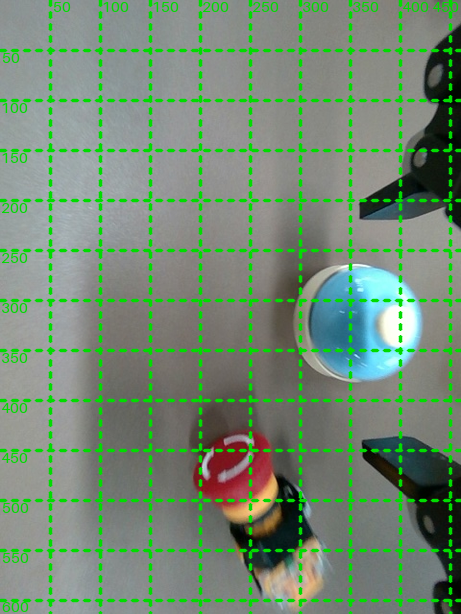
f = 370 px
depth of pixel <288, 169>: 19 cm.
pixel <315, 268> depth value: 20 cm.
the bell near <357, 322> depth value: 17 cm.
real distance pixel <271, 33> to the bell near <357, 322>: 15 cm.
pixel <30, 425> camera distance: 16 cm.
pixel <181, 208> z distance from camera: 18 cm.
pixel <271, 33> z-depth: 19 cm.
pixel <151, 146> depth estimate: 17 cm.
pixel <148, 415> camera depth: 17 cm.
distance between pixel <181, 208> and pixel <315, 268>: 8 cm.
